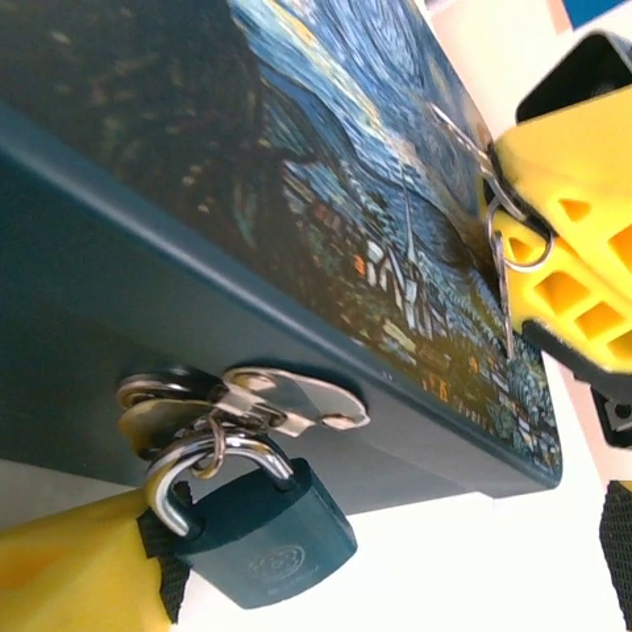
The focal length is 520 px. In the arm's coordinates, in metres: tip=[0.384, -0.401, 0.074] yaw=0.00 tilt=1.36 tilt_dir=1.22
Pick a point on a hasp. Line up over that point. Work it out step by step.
Hasp: at (275, 396)
Spot straight below the gripper: (396, 507)
Offset right in the image ≈ -0.041 m
Offset up in the image ≈ -0.001 m
Image right, in the arm's axes = (cos(yaw), sin(yaw)) = (cos(0.00), sin(0.00)) = (1.000, 0.000)
Image up, in the arm's axes = (-sin(yaw), cos(yaw)) = (0.000, 1.000)
Move = offset right × image right + offset up × image up = -0.041 × (1.000, 0.000) + (-0.001) × (0.000, 1.000) = (-0.041, -0.001) m
Goal = tip + move = (0.384, -0.401) + (-0.041, -0.001) = (0.343, -0.402) m
Distance to move = √((-0.041)² + (-0.001)²) = 0.041 m
Already lined up (within 0.02 m)? 0.041 ≥ 0.02, so no
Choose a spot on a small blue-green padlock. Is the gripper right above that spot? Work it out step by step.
Small blue-green padlock: at (261, 526)
Spot straight below the gripper: (396, 507)
Offset right in the image ≈ -0.023 m
Offset up in the image ≈ -0.008 m
Image right, in the arm's axes = (cos(yaw), sin(yaw)) = (cos(0.00), sin(0.00)) = (1.000, 0.000)
Image up, in the arm's axes = (-sin(yaw), cos(yaw)) = (0.000, 1.000)
Move = offset right × image right + offset up × image up = -0.023 × (1.000, 0.000) + (-0.008) × (0.000, 1.000) = (-0.023, -0.008) m
Goal = tip + move = (0.384, -0.401) + (-0.023, -0.008) = (0.361, -0.409) m
Distance to move = √((-0.023)² + (-0.008)²) = 0.024 m
Lined up (within 0.02 m)? 0.024 ≥ 0.02, so no
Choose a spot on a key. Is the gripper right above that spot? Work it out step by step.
Key: at (507, 314)
Spot straight below the gripper: (396, 507)
Offset right in the image ≈ 0.004 m
Offset up in the image ≈ 0.038 m
Image right, in the arm's axes = (cos(yaw), sin(yaw)) = (cos(0.00), sin(0.00)) = (1.000, 0.000)
Image up, in the arm's axes = (-sin(yaw), cos(yaw)) = (0.000, 1.000)
Move = offset right × image right + offset up × image up = 0.004 × (1.000, 0.000) + 0.038 × (0.000, 1.000) = (0.004, 0.038) m
Goal = tip + move = (0.384, -0.401) + (0.004, 0.038) = (0.388, -0.363) m
Distance to move = √(0.004² + 0.038²) = 0.038 m
Lined up (within 0.02 m)? 0.038 ≥ 0.02, so no
